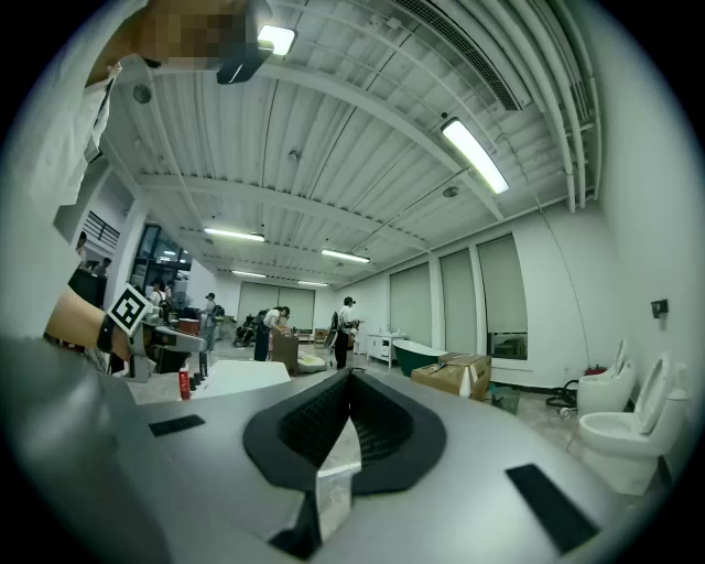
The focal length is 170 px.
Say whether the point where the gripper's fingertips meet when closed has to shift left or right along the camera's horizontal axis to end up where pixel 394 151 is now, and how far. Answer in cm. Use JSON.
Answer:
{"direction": "right", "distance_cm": 50.2}

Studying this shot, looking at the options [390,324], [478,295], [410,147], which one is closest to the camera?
[410,147]

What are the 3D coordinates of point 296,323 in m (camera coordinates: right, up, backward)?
(-2.125, -1.476, -6.156)

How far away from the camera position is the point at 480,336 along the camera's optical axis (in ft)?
8.239

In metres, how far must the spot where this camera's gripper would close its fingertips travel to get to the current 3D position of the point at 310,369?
3.486

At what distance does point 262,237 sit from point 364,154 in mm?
2414

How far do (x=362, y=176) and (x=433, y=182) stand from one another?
983 mm

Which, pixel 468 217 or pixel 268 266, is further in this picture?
pixel 268 266

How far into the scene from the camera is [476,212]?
237.2cm

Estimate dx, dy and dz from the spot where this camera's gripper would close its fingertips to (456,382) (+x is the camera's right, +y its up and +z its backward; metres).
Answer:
(1.122, -0.984, -1.328)

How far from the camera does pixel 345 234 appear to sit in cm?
350.2

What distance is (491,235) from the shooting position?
250.0 centimetres

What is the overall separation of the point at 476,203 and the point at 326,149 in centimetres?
241.8

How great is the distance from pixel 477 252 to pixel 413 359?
2.492m

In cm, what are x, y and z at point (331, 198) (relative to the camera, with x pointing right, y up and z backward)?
(-32.7, 137.0, -243.0)

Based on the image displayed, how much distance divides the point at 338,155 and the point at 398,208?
134.1cm

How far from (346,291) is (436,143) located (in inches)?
263.11

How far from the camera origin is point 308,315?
20.984 ft

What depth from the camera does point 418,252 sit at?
388.7 centimetres

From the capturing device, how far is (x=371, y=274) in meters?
6.013

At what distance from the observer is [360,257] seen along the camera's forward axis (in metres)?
3.945

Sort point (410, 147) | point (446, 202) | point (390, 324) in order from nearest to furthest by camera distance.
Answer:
point (410, 147), point (446, 202), point (390, 324)

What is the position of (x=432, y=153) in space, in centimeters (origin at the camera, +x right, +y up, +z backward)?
(82.4, 134.7, -132.6)

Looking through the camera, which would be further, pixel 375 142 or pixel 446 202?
pixel 446 202

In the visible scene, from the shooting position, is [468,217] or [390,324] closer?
[468,217]

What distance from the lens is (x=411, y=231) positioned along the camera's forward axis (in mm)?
3292

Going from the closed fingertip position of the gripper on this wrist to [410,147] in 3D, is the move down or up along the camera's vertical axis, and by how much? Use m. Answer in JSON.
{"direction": "up", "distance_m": 1.591}
